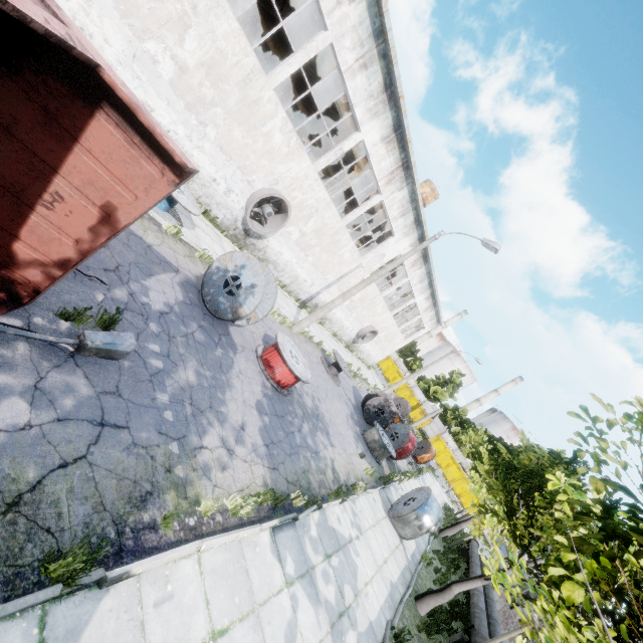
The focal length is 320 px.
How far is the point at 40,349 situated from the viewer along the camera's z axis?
4.34 meters

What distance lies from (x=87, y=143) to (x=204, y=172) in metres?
10.8

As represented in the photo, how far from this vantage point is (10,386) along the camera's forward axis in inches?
148

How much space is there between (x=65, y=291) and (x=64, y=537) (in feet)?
11.8

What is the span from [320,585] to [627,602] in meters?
5.29

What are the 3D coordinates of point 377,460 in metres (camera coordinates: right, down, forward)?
(2.90, 7.24, 16.72)

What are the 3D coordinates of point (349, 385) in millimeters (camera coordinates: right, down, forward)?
(1893, 4372, 22031)

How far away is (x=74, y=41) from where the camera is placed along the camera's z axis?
2648 millimetres

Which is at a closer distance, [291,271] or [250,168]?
[250,168]

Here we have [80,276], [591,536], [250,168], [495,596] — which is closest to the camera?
[591,536]

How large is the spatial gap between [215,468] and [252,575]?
1805 mm

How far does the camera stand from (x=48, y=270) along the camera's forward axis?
4191mm

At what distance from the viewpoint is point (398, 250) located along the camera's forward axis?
22906 millimetres

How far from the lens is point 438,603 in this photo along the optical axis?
34.2 feet

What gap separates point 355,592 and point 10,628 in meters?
7.20

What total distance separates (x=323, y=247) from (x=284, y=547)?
15.9 metres

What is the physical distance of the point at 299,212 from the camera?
16734mm

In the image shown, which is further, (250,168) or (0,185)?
(250,168)

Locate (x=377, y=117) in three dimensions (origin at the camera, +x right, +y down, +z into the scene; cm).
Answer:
(250, -917, 1441)

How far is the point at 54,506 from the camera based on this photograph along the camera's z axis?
11.4ft

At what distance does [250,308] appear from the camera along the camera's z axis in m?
9.02

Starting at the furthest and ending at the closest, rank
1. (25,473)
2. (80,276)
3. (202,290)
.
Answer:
(202,290) > (80,276) > (25,473)

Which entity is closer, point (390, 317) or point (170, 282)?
point (170, 282)
